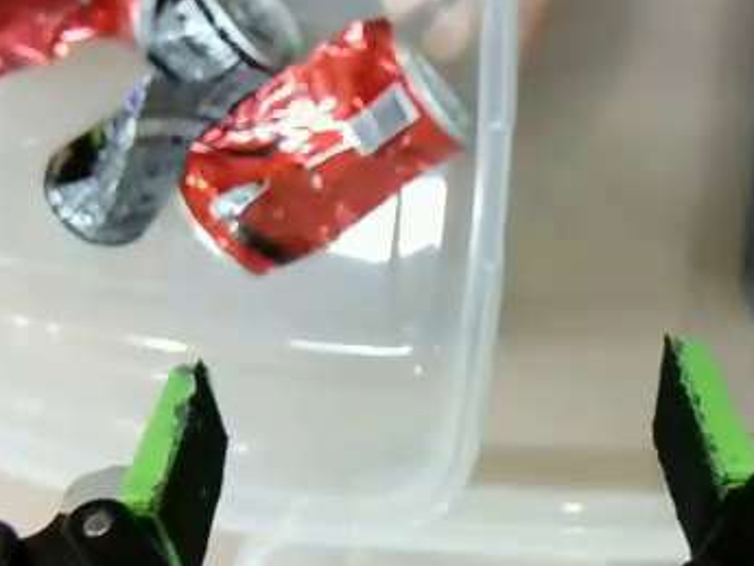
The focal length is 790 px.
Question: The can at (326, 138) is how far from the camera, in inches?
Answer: 10.0 in

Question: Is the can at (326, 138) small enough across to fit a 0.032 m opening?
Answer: no

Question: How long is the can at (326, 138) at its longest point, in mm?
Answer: 93 mm

